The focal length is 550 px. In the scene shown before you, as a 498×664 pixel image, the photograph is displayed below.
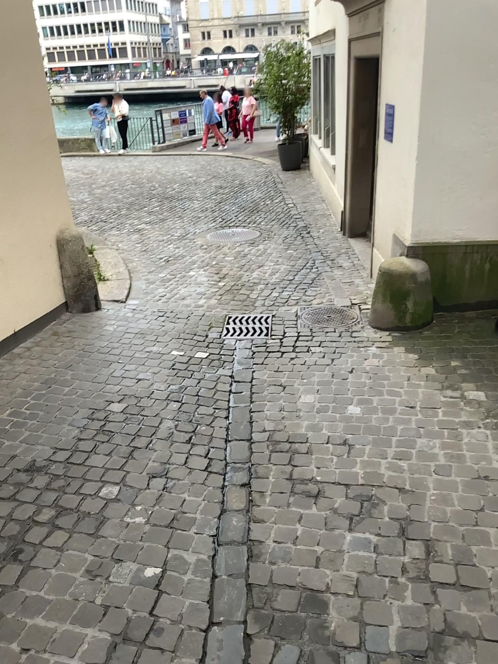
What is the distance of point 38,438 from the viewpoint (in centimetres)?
286

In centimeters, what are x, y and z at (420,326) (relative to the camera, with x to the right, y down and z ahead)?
(125, 2, 402)

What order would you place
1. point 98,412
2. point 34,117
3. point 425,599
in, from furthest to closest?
point 34,117 > point 98,412 > point 425,599

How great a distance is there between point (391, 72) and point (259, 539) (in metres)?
3.83

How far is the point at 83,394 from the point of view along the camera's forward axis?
10.9 ft

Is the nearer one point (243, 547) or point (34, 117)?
point (243, 547)

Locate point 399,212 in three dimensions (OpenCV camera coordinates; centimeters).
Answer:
(123, -91, 450)

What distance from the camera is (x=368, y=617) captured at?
1790mm

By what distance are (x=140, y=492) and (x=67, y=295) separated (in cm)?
251

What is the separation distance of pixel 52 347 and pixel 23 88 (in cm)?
181

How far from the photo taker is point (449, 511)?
2217mm

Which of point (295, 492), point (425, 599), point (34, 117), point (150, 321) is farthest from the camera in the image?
point (150, 321)

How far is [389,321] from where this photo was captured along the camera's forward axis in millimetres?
4070

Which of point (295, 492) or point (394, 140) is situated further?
point (394, 140)

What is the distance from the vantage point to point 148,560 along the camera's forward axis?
2.09m

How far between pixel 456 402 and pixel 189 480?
4.96 ft

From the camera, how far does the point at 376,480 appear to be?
245cm

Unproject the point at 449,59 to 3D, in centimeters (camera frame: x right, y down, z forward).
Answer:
(129, -170, 355)

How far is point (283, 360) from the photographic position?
374 cm

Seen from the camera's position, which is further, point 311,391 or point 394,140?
point 394,140

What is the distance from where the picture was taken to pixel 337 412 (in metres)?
3.03

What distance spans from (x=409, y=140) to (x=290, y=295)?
1643 mm

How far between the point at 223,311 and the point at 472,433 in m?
2.44
